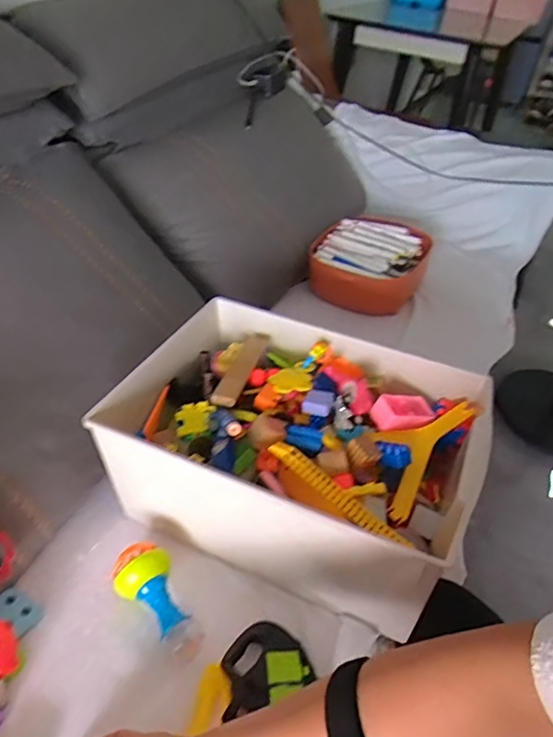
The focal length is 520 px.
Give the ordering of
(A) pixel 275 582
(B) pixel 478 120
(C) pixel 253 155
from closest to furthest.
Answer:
(A) pixel 275 582, (C) pixel 253 155, (B) pixel 478 120

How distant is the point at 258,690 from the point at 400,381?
1.329ft

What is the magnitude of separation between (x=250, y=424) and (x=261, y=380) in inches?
3.44

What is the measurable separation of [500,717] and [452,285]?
1.00m

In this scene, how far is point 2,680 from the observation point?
0.51 metres

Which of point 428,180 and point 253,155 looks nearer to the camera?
point 253,155

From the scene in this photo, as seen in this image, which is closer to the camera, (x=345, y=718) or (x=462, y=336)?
(x=345, y=718)

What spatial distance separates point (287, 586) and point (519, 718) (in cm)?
33.6

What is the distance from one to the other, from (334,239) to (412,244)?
0.17 m

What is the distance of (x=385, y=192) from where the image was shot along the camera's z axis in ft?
4.72

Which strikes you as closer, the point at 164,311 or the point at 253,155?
the point at 164,311

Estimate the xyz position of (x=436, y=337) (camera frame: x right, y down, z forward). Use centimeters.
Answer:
(34.0, -6.6, 111.1)

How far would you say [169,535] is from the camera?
645 millimetres

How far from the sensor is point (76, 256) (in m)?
0.75

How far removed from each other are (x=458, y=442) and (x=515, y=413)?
0.93 meters

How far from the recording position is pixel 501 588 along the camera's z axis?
1.14 metres

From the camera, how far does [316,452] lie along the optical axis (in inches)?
23.14

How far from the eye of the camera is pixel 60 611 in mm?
574

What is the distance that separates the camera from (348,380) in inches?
26.67

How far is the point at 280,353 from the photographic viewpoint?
76.1cm

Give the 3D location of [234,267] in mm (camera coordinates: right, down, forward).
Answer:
(-87, -209, 1083)

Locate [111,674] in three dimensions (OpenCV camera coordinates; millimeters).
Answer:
(-168, 311, 531)

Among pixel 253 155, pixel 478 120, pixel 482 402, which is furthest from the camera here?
pixel 478 120
